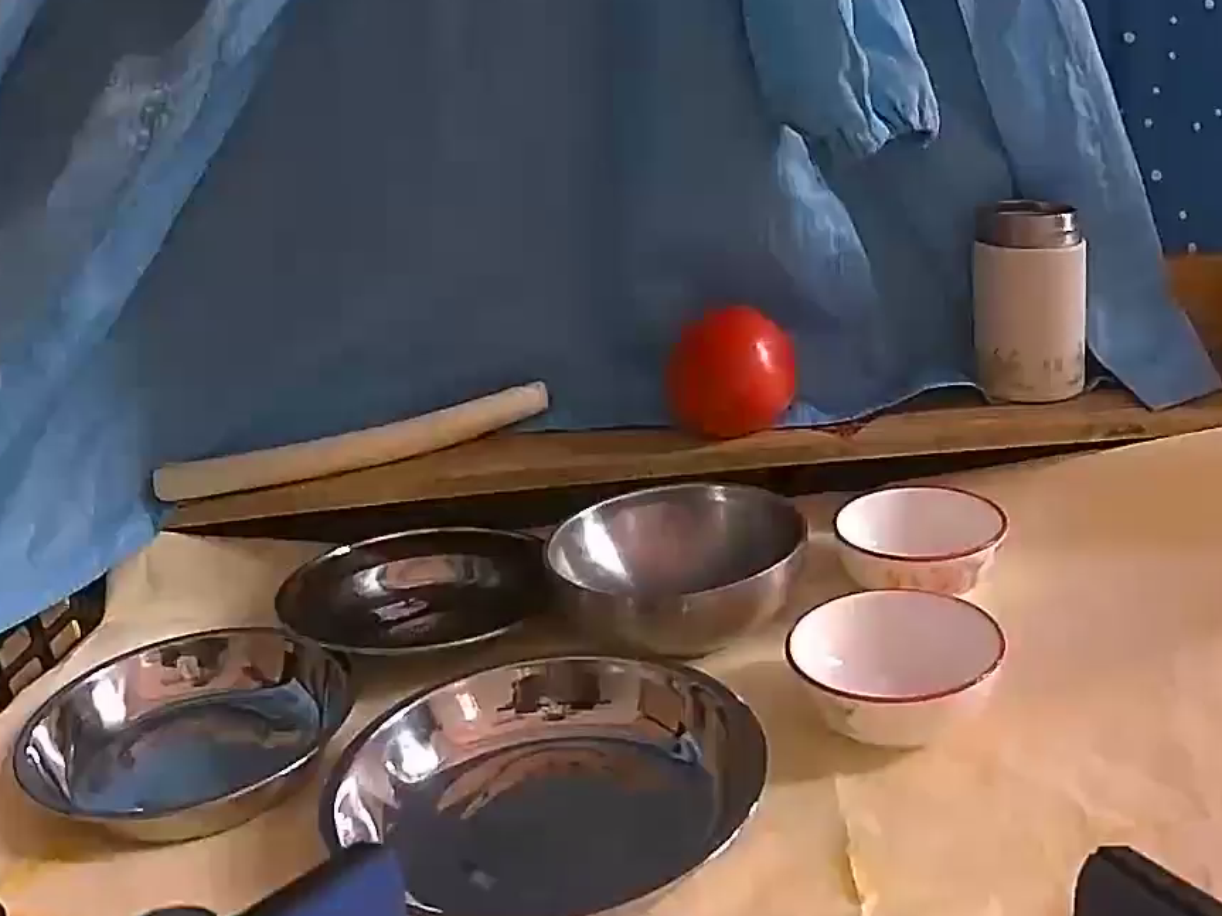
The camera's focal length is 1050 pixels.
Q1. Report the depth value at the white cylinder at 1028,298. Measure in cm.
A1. 55.4 cm

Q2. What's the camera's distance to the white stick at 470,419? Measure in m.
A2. 0.584 m

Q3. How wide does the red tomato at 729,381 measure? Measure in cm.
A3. 6.9 cm

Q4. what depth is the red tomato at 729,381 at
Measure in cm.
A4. 54.8 cm

